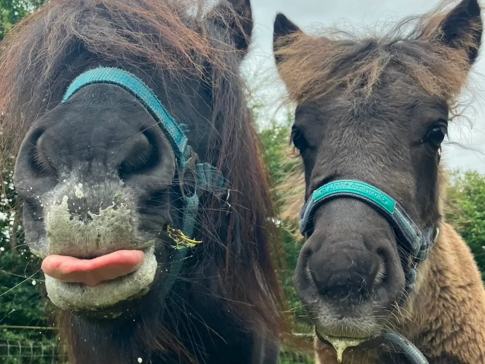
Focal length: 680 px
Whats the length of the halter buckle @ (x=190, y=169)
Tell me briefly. close to 50 millimetres
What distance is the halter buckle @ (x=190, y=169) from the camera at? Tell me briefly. Somewhere near 658 millimetres.
